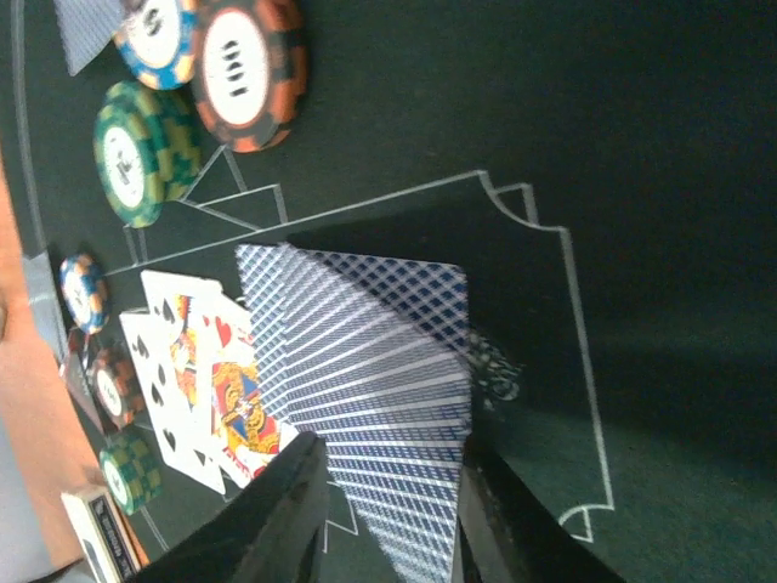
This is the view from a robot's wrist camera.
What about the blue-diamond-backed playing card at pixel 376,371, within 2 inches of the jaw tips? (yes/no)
yes

